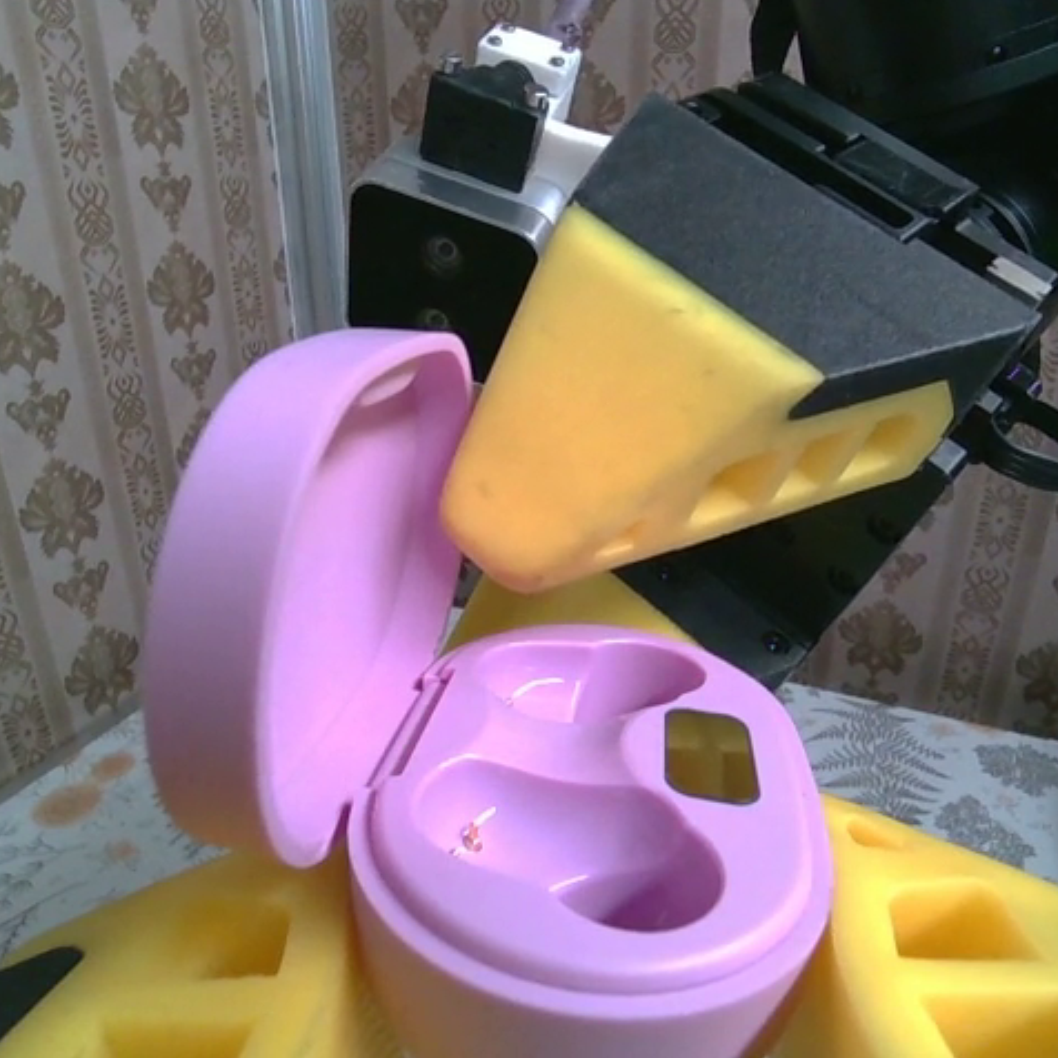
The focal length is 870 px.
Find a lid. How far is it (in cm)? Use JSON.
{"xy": [347, 603], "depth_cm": 8.8}
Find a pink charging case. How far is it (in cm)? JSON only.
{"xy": [574, 810], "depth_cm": 7.3}
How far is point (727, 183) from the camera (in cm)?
10.4
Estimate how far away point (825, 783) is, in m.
0.598
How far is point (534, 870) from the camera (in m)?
0.070
